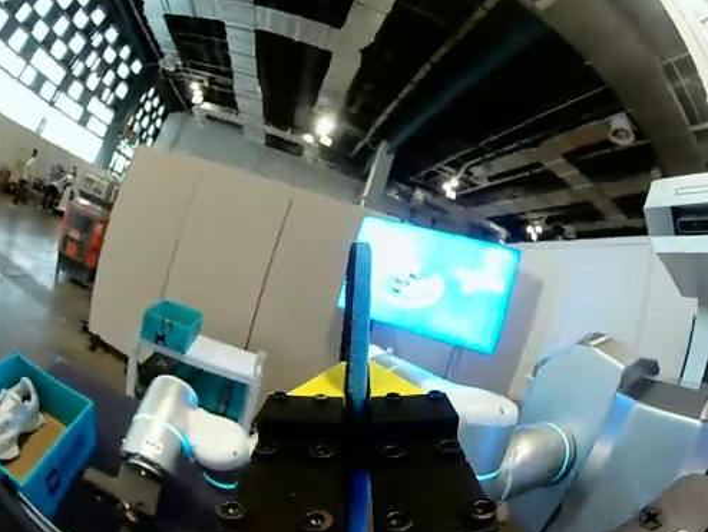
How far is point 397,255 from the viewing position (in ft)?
5.970

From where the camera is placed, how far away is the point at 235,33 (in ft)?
14.812

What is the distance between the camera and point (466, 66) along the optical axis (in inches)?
169.53

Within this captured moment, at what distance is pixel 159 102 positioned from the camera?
681.6 cm

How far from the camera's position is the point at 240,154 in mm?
8331

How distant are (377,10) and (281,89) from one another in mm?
3546

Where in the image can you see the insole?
[357,296]

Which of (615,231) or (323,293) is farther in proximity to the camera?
(615,231)

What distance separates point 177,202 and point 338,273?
1367 millimetres

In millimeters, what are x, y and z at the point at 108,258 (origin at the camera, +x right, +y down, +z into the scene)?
(-2100, -20, 1962)

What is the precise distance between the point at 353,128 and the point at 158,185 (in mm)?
5962

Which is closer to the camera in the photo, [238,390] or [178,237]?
[238,390]

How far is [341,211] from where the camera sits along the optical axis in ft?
6.817

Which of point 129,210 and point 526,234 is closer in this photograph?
point 129,210

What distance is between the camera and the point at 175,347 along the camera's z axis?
1401 mm

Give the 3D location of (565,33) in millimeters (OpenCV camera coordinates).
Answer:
(3208, -3456, 2689)

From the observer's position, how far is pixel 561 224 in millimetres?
7240

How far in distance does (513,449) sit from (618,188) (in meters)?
7.694
